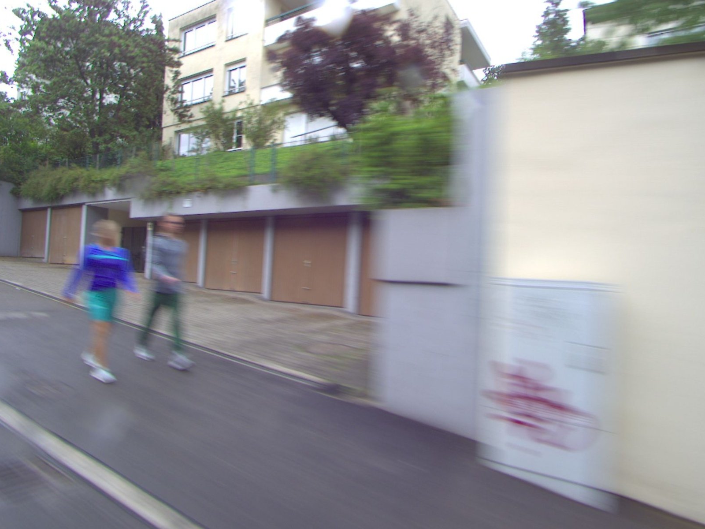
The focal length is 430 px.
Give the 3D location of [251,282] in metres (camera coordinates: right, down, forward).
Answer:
(-3.08, 0.54, 13.28)

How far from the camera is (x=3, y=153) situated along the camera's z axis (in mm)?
18553

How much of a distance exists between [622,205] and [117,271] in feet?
16.5

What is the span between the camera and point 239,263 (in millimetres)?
13558

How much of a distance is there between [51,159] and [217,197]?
53.2 ft

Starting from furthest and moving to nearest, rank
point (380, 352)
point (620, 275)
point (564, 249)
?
1. point (380, 352)
2. point (564, 249)
3. point (620, 275)

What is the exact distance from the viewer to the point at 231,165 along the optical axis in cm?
1608

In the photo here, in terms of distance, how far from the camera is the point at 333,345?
7.05 m

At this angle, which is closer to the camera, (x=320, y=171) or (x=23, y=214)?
(x=320, y=171)

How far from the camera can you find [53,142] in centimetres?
2213

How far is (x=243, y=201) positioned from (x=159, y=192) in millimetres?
3823

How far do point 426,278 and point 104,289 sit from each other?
11.4 ft

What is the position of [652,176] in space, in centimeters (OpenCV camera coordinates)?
(228, -64, 333)

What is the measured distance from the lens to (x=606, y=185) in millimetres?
3460

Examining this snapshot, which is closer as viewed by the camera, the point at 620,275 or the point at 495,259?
the point at 620,275

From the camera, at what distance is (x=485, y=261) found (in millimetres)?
3880

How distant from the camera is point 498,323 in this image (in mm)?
3808

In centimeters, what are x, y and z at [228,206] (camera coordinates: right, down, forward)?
(-365, -165, 1290)

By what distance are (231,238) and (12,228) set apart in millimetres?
13777

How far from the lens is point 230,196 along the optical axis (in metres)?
12.9

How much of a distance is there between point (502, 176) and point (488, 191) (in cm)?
17

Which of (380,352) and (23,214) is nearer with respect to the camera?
(380,352)

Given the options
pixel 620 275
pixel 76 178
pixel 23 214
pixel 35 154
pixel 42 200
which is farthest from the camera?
pixel 35 154
